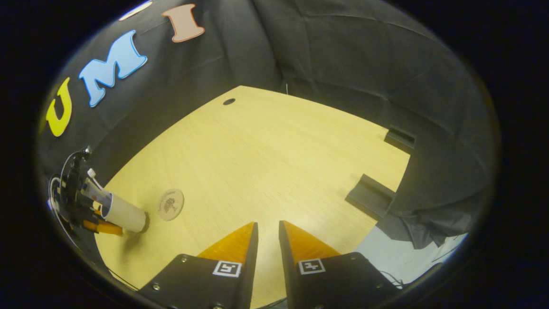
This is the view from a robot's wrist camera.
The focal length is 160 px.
Need depth of the spot at pixel [346, 195] from the camera.
A: 38.1 cm B: 8.3 cm C: 13.8 cm D: 22.9 cm
Answer: D
Could you estimate how far the coaster at pixel [170, 204] is from the camera?
A: 18.5 cm B: 41.6 cm C: 27.7 cm D: 12.3 cm
Answer: C
Which is the more distant of the spot at pixel [206, 54] and the spot at pixel [157, 177]?
A: the spot at pixel [206, 54] B: the spot at pixel [157, 177]
Answer: A
Depth to the spot at pixel [253, 43], please.
A: 26.5 cm B: 56.6 cm
Answer: B
Can you tell how far the spot at pixel [357, 107] is from the camera?
A: 23.4 cm B: 15.9 cm C: 34.5 cm D: 50.8 cm
Answer: D
Give me the range from the camera to the spot at pixel [331, 130].
A: 50.7 cm B: 74.2 cm C: 23.7 cm D: 34.6 cm
Answer: D
Does the spot at pixel [174, 55] lie beyond 16 cm of the camera?
A: No B: Yes
Answer: B
Estimate the true distance between the spot at pixel [357, 107] and the spot at pixel [174, 55].
A: 78.0 cm B: 171.0 cm C: 253.3 cm D: 115.5 cm
Answer: A
